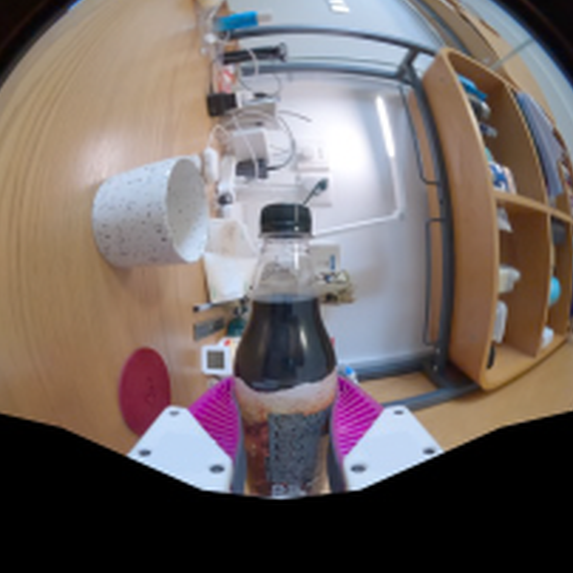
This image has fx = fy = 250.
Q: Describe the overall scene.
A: A gripper with two fingers is holding an object in front of a wooden tabletop, seen sideways through a wide-angle lens. A mug, a coaster and a clutter of cables and small devices are on the table. Wooden shelves filled with assorted items stand to one side.
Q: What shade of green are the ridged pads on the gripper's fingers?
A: They aren't green; they're magenta pink.
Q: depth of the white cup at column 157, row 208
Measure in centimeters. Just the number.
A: 12.8
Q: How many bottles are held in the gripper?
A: The gripper is holding one bottle.
